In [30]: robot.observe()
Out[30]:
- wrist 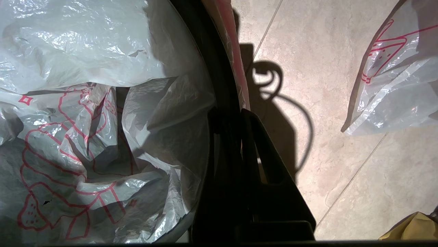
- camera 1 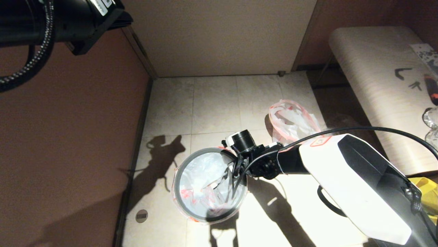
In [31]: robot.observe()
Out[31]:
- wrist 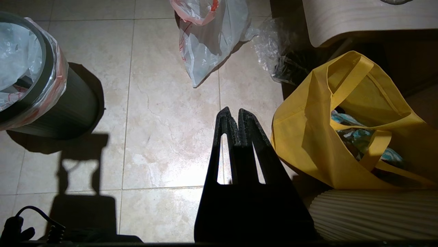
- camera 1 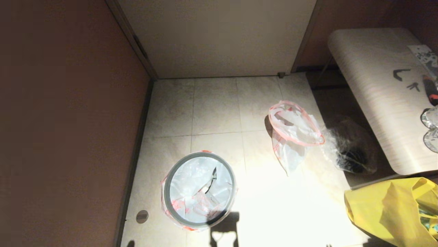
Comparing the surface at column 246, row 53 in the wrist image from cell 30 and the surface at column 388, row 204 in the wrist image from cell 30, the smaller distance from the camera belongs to the surface at column 246, row 53 in the wrist image from cell 30.
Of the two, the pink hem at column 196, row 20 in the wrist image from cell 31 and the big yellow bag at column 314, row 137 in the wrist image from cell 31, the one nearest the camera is the big yellow bag.
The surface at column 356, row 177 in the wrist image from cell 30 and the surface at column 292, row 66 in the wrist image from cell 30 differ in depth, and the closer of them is the surface at column 292, row 66 in the wrist image from cell 30.
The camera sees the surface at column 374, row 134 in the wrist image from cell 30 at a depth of 15.4 inches.
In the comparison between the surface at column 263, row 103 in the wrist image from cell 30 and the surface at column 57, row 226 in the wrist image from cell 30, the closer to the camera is the surface at column 57, row 226 in the wrist image from cell 30.
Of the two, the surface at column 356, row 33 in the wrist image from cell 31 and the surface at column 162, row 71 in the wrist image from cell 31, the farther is the surface at column 162, row 71 in the wrist image from cell 31.
